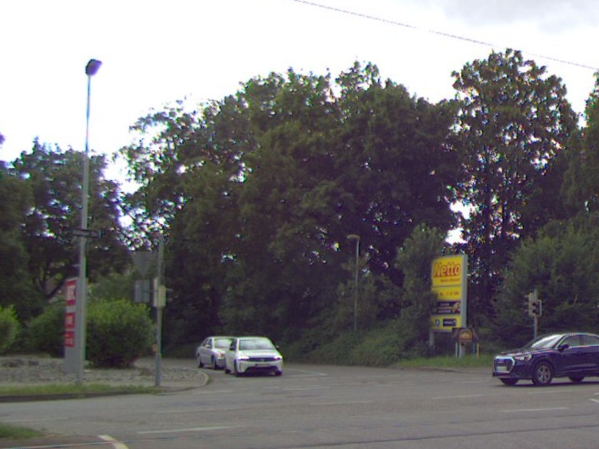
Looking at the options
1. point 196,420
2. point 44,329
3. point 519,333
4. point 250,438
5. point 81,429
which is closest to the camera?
point 250,438

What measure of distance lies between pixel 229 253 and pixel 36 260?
34.3 metres

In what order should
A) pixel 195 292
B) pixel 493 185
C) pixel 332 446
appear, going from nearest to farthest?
1. pixel 332 446
2. pixel 493 185
3. pixel 195 292

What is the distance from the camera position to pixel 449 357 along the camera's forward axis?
111 feet

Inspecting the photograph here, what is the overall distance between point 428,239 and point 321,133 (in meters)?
14.8

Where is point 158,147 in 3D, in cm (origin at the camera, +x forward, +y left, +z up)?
(6768, 1007, 542)

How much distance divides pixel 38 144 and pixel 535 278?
50.6 m

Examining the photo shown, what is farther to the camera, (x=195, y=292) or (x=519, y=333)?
(x=195, y=292)

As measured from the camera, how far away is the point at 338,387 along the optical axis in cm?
1847

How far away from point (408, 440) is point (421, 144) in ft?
132

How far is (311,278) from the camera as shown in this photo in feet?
157

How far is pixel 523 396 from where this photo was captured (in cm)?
1450

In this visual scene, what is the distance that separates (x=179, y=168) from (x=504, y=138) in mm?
19396

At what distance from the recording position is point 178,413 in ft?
40.6

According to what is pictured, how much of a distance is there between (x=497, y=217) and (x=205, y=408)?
3966 centimetres

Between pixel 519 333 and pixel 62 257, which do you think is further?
pixel 62 257

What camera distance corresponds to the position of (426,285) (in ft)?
124

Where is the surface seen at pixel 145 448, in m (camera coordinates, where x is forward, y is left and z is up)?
(8.63, 1.48, -2.14)

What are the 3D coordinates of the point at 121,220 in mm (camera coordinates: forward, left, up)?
(73411, 13968, 147)

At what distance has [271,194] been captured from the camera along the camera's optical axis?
48.8 meters

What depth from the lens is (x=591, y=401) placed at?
1339cm

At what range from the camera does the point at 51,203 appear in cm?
7144

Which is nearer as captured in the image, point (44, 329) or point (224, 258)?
point (44, 329)
